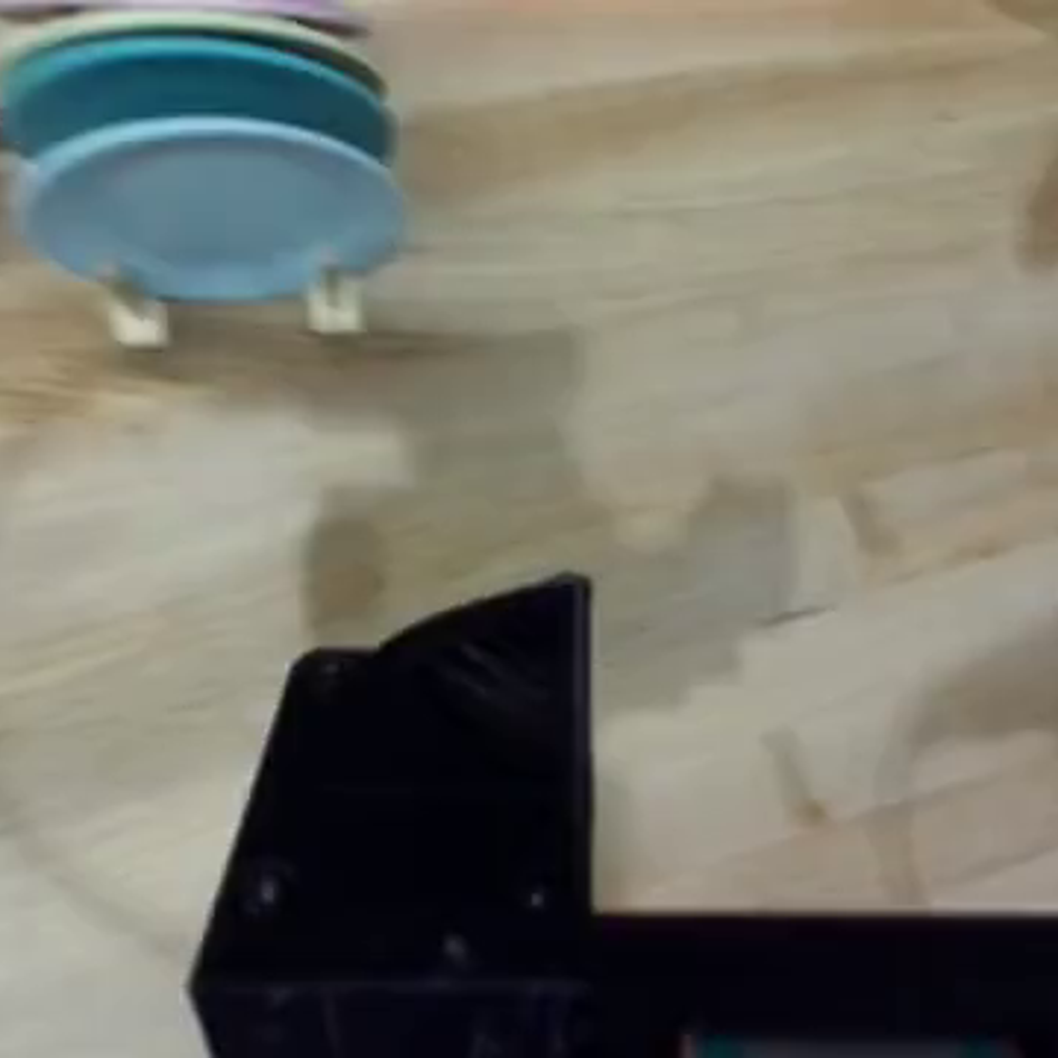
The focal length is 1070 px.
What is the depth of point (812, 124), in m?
0.458
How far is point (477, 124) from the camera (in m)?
0.422
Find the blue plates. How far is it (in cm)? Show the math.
Pixel: (207, 163)
Opposite edges: (19, 210), (401, 210)
Apparent size = 401 − 19 = 382 px
True size ≈ 11.0 cm
Depth = focal length × true size ÷ apparent size = 1070 × 11.0 ÷ 382 = 30.8 cm
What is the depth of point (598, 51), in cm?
43.5
